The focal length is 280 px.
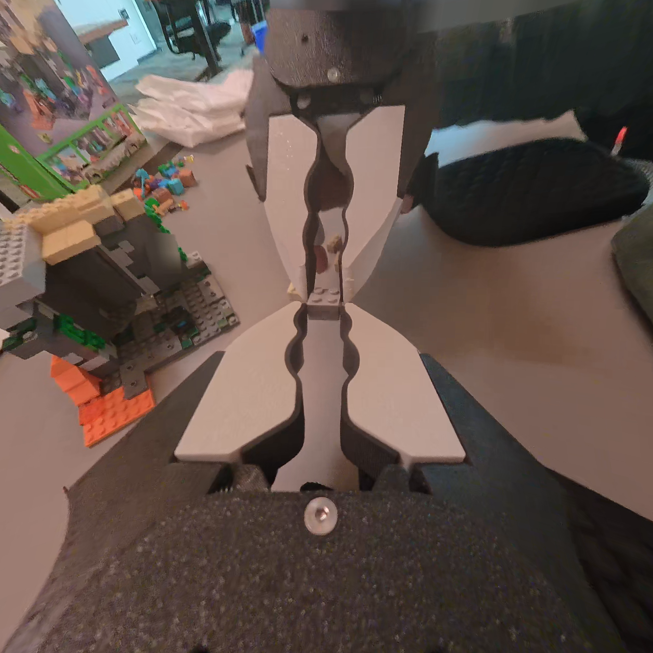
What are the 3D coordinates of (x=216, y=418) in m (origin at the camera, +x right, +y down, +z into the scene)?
(-0.028, 0.024, 0.070)

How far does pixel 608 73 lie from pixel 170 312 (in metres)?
0.365

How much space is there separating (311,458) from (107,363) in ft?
0.563

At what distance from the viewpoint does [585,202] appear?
233 mm

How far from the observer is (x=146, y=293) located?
25.8 cm

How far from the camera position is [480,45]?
184mm

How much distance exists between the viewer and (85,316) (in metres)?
0.216

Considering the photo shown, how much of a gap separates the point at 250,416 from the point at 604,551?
158 mm

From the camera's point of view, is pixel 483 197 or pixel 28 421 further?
pixel 483 197

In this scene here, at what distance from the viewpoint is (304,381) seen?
0.648 feet

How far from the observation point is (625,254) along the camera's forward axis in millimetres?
191

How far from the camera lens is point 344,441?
7.6 cm

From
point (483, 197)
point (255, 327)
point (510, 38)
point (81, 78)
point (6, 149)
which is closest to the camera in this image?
point (255, 327)

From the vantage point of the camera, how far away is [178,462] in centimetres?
6.1

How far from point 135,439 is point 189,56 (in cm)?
553.6

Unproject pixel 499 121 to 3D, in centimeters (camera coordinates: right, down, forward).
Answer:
(14.3, -16.9, 22.8)

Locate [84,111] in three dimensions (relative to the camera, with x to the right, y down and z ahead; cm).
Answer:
(-36.3, -32.1, 41.3)

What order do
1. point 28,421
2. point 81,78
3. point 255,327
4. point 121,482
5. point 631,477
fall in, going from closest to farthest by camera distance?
point 121,482 → point 255,327 → point 631,477 → point 28,421 → point 81,78

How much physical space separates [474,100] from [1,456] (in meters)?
0.428

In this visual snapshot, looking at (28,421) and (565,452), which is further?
(28,421)

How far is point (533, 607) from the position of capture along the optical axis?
0.131ft

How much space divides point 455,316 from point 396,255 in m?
0.080

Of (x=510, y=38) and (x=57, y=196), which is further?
(x=57, y=196)
